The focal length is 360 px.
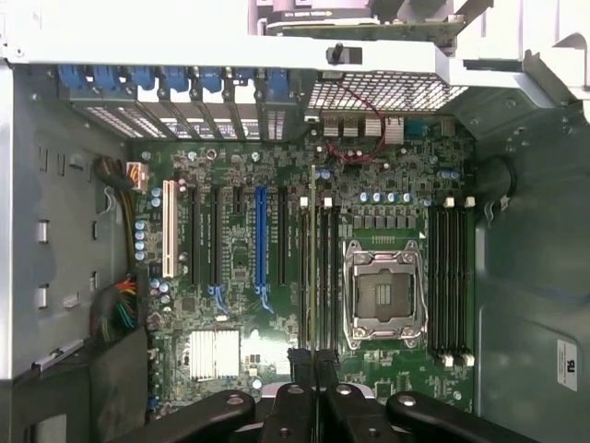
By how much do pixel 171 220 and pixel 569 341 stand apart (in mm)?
317

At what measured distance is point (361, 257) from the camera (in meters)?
0.342

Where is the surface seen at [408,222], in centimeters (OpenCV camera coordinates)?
(10.8, -0.3, 34.3)

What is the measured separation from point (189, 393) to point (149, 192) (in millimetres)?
191

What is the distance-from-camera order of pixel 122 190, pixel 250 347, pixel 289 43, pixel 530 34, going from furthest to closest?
pixel 530 34 → pixel 250 347 → pixel 122 190 → pixel 289 43

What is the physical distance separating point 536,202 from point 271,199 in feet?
0.714

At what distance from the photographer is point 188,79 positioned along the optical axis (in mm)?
227

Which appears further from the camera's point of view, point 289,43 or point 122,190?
point 122,190

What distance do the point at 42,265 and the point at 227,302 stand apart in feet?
0.525

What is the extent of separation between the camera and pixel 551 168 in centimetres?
25.7

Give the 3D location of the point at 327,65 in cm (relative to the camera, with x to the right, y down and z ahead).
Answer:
(1.8, -8.6, 19.4)

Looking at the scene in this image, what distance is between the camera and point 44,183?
21.5 cm

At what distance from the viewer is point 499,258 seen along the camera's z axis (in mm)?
322

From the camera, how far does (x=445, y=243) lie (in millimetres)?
350

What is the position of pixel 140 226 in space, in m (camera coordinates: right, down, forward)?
(-0.139, 0.001, 0.327)

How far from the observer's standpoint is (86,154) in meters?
0.262

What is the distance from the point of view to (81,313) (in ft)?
0.836

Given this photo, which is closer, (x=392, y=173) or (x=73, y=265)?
(x=73, y=265)

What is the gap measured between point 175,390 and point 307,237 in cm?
18.8

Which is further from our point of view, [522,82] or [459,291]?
[459,291]

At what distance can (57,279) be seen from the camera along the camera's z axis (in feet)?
0.751

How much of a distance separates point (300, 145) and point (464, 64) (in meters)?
0.161

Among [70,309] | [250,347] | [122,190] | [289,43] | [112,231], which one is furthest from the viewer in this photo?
[250,347]
